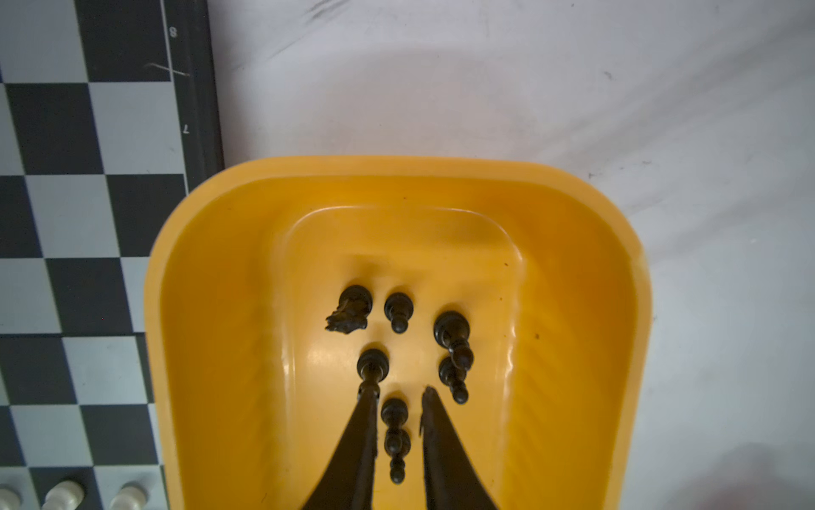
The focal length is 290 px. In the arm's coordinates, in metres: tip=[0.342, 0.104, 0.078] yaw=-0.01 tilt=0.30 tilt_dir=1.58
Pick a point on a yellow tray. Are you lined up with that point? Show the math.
Yellow tray: at (502, 241)
Spot straight below the gripper: (394, 336)
Gap right in the picture ≈ 0.058 m
Gap up in the picture ≈ 0.041 m
Picture right, in the arm's axes = (cos(yaw), sin(yaw)) = (cos(-0.01), sin(-0.01)) = (1.000, -0.010)
Picture up, in the arm's axes = (-sin(yaw), cos(yaw)) = (0.010, 1.000)
Move = gap right × picture right + gap up × picture up = 0.058 × (1.000, -0.010) + 0.041 × (0.010, 1.000) = (0.058, 0.040) m
New position = tip + move = (0.342, 0.104) + (0.058, 0.040) = (0.400, 0.144) m
Distance to move = √(0.058² + 0.040²) = 0.070 m
Lined up (within 0.02 m)? 0.070 ≥ 0.02, so no
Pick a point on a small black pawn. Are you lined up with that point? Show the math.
Small black pawn: at (397, 303)
Spot straight below the gripper: (394, 336)
Gap right in the picture ≈ 0.002 m
Gap up in the picture ≈ 0.010 m
Picture right, in the arm's axes = (cos(yaw), sin(yaw)) = (cos(-0.01), sin(-0.01)) = (1.000, -0.010)
Picture up, in the arm's axes = (-sin(yaw), cos(yaw)) = (0.010, 1.000)
Move = gap right × picture right + gap up × picture up = 0.002 × (1.000, -0.010) + 0.010 × (0.010, 1.000) = (0.002, 0.010) m
New position = tip + move = (0.342, 0.104) + (0.002, 0.010) = (0.344, 0.114) m
Distance to move = √(0.002² + 0.010²) = 0.010 m
Lined up (within 0.02 m)? 0.010 < 0.02, so yes
